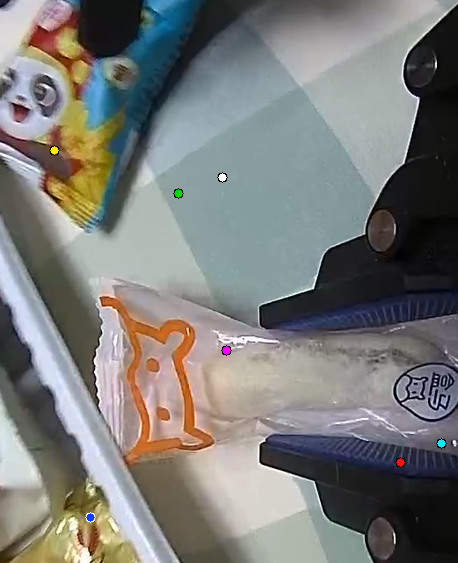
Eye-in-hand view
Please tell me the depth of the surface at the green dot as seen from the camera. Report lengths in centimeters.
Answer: 17.4
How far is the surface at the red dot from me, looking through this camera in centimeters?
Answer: 8.2
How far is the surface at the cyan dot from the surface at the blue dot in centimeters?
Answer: 10.0
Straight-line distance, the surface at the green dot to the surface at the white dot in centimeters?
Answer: 1.6
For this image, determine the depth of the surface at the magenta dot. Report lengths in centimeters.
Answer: 12.2
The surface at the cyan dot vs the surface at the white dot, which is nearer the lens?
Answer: surface at the cyan dot
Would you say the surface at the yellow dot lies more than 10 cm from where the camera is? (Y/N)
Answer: Y.
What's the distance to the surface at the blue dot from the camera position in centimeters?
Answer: 14.3
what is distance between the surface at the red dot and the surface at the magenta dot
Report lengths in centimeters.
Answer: 5.1
